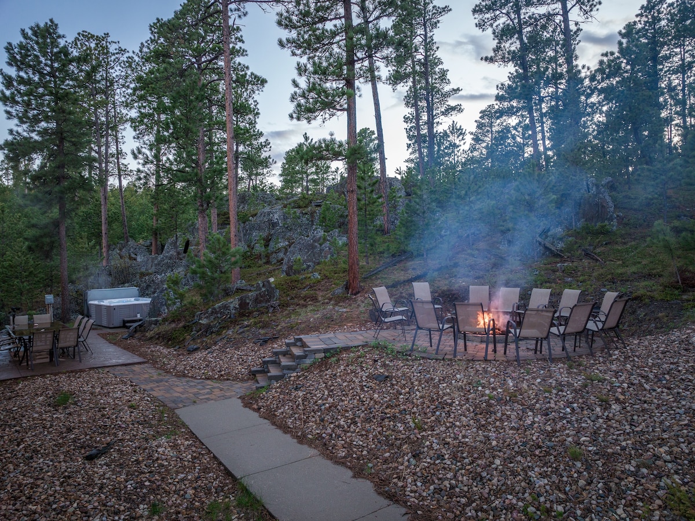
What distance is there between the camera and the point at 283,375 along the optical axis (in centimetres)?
565

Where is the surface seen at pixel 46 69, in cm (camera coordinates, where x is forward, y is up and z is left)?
(1444, 725, 1142)

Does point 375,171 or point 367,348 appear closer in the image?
point 367,348

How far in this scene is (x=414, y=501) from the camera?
2.84m

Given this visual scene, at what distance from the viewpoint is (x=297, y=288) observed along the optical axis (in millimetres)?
11359

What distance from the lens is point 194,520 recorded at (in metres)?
2.83

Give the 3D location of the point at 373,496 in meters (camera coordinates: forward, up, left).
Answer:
(2.94, -1.82, -0.20)

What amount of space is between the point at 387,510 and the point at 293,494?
2.49ft

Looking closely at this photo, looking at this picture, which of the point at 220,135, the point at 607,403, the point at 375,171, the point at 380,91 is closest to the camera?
the point at 607,403

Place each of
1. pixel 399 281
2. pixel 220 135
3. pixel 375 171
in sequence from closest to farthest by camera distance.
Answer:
1. pixel 399 281
2. pixel 375 171
3. pixel 220 135

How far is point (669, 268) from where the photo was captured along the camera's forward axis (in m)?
7.42

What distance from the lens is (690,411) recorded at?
3.19 metres

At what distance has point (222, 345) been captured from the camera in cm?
833

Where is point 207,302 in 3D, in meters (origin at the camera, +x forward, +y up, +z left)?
(10.97, -1.22, 4.03)

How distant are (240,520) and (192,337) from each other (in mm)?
7293

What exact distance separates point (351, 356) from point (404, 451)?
2.18 m

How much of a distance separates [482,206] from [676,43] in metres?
16.3

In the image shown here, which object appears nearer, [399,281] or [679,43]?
[399,281]

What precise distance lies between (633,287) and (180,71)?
14.0 m

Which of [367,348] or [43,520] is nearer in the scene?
[43,520]

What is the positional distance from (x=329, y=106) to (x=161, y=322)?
26.4 ft

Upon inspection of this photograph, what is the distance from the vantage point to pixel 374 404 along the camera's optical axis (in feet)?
13.8

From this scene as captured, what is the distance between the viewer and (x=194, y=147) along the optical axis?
13.1 meters
